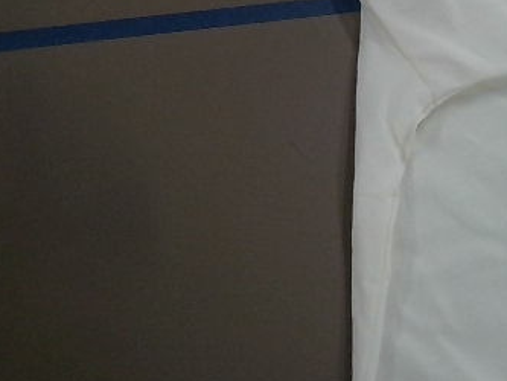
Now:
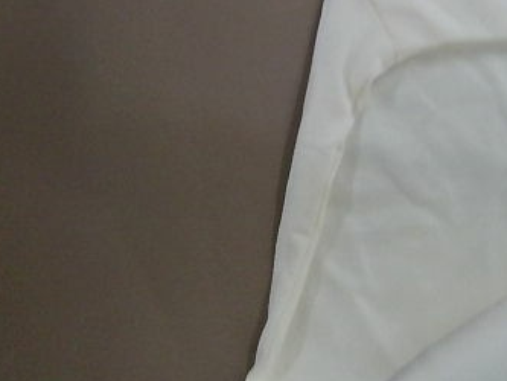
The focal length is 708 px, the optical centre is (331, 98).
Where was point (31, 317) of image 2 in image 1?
out of view
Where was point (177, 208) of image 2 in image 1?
out of view
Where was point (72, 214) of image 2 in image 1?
out of view
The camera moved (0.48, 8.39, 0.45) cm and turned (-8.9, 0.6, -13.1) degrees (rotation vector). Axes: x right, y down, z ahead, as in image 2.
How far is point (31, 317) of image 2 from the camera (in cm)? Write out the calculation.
Same point in image 1: out of view, so can't triangulate
Depth by eye ≈ 31.7 cm
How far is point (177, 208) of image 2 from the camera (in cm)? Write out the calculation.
Same point in image 1: out of view, so can't triangulate
Depth by eye ≈ 32.9 cm
